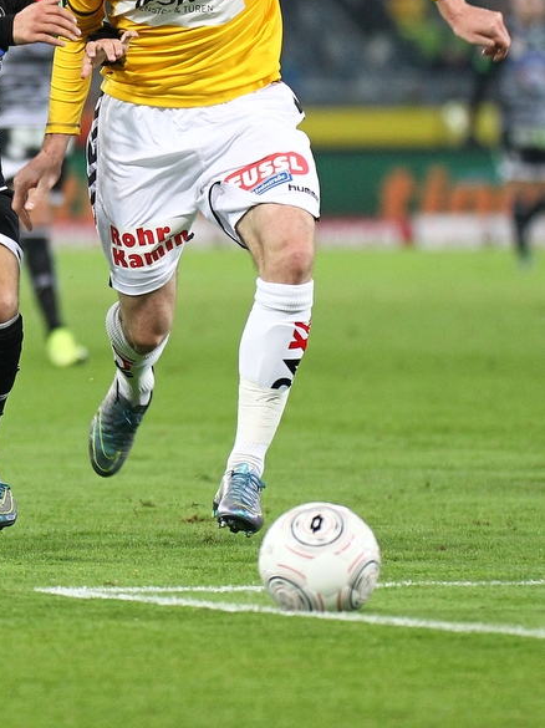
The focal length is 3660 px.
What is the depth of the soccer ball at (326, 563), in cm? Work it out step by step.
Edges: (258, 558), (381, 558)
True span ≈ 27.9 cm
Apparent span = 381 − 258 = 123 px
Depth = focal length × true span ÷ apparent span = 3660 × 27.9 ÷ 123 = 830.2 cm
